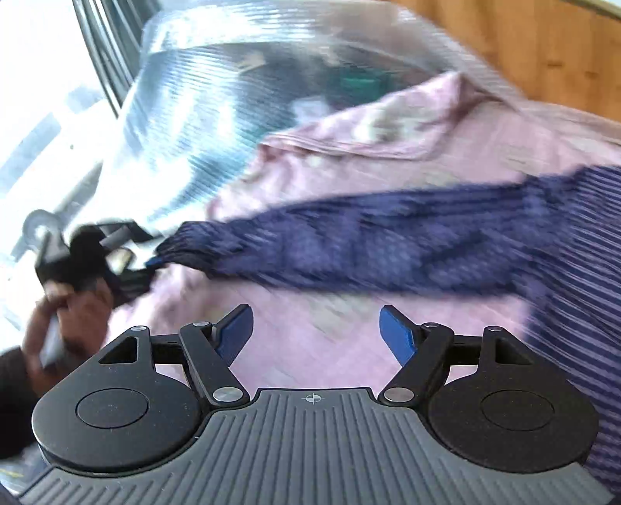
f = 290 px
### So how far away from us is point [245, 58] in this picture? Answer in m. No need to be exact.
0.44 m

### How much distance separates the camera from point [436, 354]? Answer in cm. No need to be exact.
8 cm

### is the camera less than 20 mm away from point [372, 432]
nope

